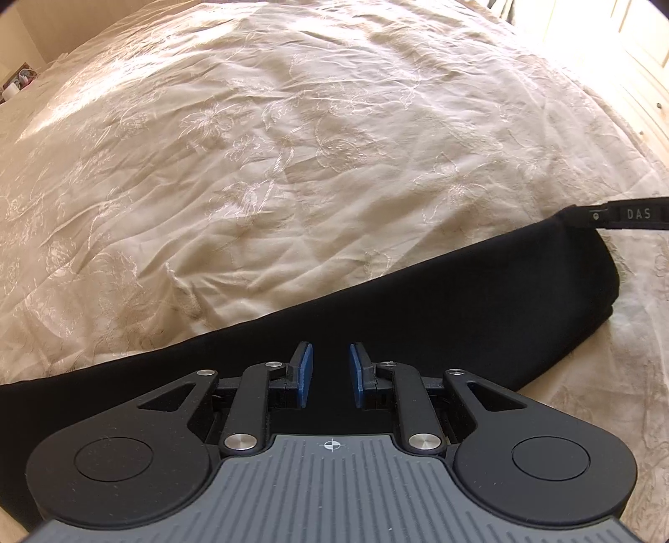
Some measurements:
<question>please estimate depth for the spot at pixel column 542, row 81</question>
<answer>328 mm</answer>
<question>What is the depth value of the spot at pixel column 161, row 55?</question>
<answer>441 mm</answer>
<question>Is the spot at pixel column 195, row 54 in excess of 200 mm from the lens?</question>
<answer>Yes</answer>
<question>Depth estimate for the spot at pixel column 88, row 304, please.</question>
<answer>228 mm</answer>
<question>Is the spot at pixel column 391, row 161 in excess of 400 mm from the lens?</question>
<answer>No</answer>
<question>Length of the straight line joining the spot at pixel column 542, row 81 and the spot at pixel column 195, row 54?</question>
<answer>585 mm</answer>
